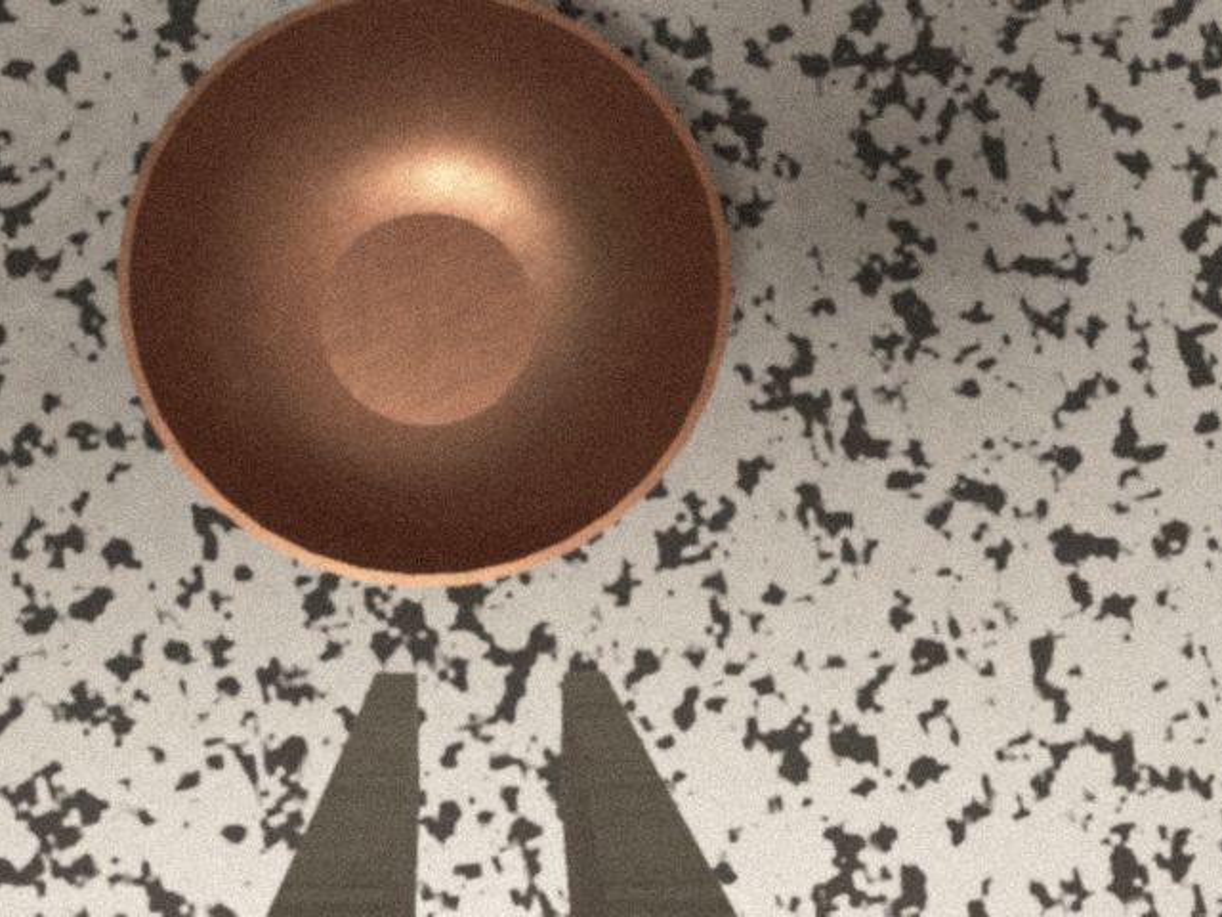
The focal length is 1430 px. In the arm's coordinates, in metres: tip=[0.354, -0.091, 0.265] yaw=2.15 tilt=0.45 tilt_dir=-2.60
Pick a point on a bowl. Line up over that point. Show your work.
Bowl: at (424, 287)
Spot straight below the gripper: (460, 649)
Gap right in the image ≈ -0.010 m
Gap up in the image ≈ 0.108 m
Image right, in the arm's axes = (cos(yaw), sin(yaw)) = (cos(2.15), sin(2.15)) = (-0.547, 0.837)
Image up, in the arm's axes = (-sin(yaw), cos(yaw)) = (-0.837, -0.547)
Move = gap right × image right + gap up × image up = -0.010 × (-0.547, 0.837) + 0.108 × (-0.837, -0.547) = (-0.085, -0.067) m
New position = tip + move = (0.354, -0.091) + (-0.085, -0.067) = (0.269, -0.158) m
Distance to move = √((-0.085)² + (-0.067)²) = 0.108 m
Already lined up (within 0.02 m)? 0.108 ≥ 0.02, so no
